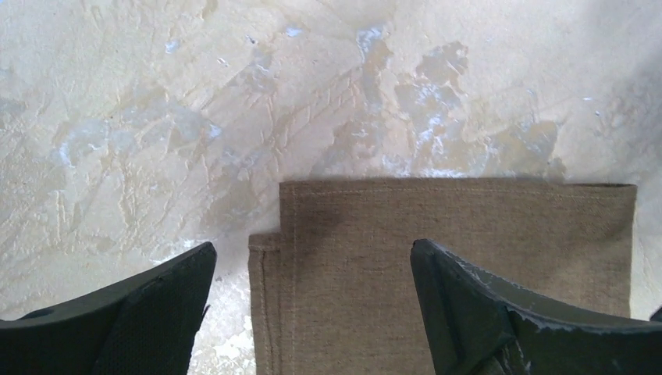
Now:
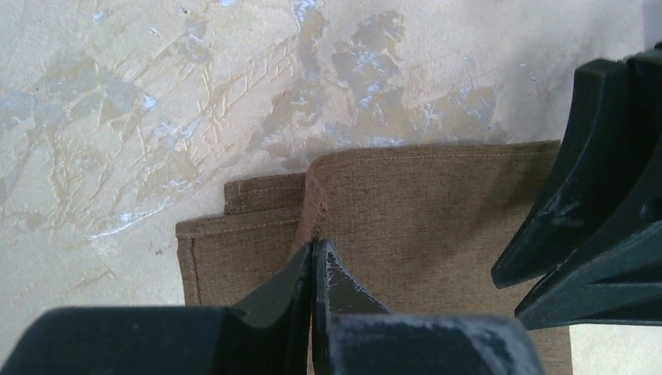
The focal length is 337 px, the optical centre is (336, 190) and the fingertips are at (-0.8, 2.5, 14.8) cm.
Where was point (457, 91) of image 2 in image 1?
[517, 125]
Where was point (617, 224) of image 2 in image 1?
out of view
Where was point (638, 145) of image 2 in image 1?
out of view
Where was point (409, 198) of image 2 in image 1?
[479, 230]
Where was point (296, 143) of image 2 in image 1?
[355, 174]
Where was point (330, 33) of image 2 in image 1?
[394, 65]
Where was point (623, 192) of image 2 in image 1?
out of view
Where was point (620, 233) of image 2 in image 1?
out of view
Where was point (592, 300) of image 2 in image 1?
out of view
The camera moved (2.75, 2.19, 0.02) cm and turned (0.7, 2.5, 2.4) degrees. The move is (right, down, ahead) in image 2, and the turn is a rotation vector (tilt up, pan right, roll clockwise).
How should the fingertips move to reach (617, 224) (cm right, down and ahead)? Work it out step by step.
In image 1: out of view, so can't triangulate
Depth ~ 13.4 cm
Right of the camera ~ 11.4 cm
Down from the camera ~ 1.4 cm
From the fingertips = (right, down, depth) - fingertips = (11.4, 1.4, 13.4) - (-0.8, 2.5, 14.8) = (12.2, -1.1, -1.4) cm
If I closed now, would that point be between the fingertips? no
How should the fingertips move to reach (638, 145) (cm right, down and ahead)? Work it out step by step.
In image 1: out of view, so can't triangulate
Depth ~ 15.2 cm
Right of the camera ~ 13.9 cm
Down from the camera ~ -2.1 cm
From the fingertips = (right, down, depth) - fingertips = (13.9, -2.1, 15.2) - (-0.8, 2.5, 14.8) = (14.7, -4.6, 0.4) cm
If I closed now, would that point be between the fingertips? no
